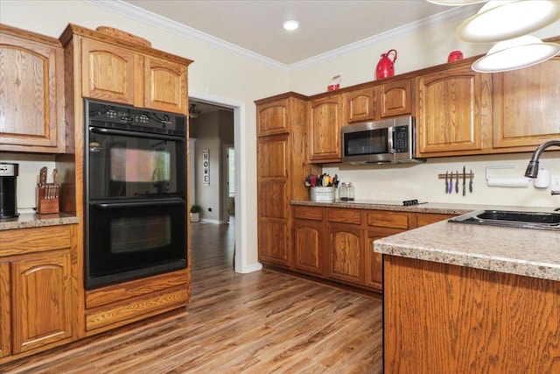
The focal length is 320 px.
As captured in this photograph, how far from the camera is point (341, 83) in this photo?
3.84m

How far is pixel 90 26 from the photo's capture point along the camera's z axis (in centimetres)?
267

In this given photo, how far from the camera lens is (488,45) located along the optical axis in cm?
277

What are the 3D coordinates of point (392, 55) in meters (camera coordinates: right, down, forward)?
(1.22, -1.43, 3.43)

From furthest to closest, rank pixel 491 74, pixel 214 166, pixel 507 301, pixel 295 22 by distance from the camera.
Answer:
pixel 214 166 → pixel 295 22 → pixel 491 74 → pixel 507 301

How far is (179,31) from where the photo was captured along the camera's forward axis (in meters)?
3.23

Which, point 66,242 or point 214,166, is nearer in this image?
point 66,242

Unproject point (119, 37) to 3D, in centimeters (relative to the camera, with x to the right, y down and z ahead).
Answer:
(-119, -111, 234)

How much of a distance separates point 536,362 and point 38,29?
3.41m

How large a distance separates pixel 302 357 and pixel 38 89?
255cm

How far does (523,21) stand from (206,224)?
734 cm

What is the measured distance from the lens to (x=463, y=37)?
1.38 meters

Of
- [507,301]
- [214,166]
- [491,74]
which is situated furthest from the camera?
[214,166]

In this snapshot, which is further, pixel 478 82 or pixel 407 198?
pixel 407 198

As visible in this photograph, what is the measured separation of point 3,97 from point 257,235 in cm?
277

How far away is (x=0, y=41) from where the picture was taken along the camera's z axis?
2.06 meters

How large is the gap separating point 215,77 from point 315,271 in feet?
7.98

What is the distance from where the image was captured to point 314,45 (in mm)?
3711

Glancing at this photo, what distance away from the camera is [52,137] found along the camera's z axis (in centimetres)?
227

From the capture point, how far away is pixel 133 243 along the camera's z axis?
2367 millimetres

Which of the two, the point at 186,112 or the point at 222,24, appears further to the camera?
the point at 222,24

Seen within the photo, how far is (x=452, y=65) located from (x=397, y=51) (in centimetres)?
85

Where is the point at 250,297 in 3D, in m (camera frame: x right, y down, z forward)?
(-0.28, 1.07, 3.05)
